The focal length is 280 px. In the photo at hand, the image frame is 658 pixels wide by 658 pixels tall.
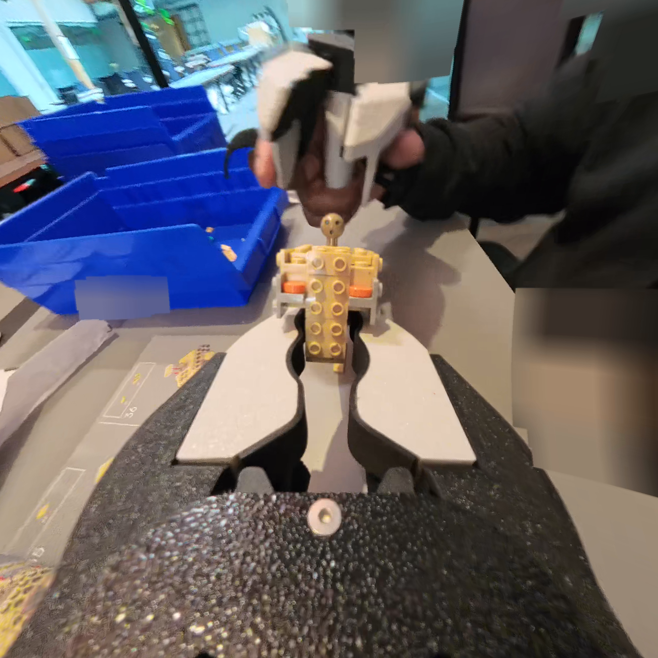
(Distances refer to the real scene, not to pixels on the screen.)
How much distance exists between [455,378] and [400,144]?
16.8cm

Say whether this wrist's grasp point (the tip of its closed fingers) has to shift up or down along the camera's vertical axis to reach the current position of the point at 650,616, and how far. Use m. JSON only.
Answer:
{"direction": "down", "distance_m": 0.136}

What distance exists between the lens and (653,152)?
0.649ft

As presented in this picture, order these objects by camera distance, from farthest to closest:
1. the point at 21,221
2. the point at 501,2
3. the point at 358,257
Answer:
the point at 501,2
the point at 21,221
the point at 358,257

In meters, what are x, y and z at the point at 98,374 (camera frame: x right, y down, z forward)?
(-0.226, 0.044, 0.271)

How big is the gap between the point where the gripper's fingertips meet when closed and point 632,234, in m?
0.243

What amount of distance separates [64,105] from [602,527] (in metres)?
6.976

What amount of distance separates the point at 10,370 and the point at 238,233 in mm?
297

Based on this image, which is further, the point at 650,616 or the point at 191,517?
the point at 650,616

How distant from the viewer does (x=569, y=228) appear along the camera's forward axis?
0.859 feet

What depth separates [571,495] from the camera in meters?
0.152

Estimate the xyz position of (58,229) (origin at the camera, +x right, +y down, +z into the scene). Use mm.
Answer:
(-354, -131, 362)

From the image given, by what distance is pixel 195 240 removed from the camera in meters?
0.232

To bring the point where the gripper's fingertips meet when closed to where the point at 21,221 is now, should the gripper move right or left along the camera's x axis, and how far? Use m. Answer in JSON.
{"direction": "left", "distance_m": 0.363}

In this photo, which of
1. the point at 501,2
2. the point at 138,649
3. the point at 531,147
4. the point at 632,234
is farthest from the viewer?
the point at 501,2

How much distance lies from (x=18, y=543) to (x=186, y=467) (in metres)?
0.227

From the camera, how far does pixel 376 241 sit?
34.9 centimetres

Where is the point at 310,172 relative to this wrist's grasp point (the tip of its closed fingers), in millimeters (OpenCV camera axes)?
(-14, -109, 69)

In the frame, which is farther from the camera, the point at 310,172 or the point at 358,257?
the point at 310,172

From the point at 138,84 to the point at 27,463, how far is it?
5371 millimetres

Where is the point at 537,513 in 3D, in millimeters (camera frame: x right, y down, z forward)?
(40, 36, 53)

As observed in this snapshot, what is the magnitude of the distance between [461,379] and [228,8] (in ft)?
23.606

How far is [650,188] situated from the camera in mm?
198

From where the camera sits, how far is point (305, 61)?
0.503 ft

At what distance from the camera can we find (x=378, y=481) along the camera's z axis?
17.1 centimetres

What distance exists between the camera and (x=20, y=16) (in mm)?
4123

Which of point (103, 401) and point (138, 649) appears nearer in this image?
point (138, 649)
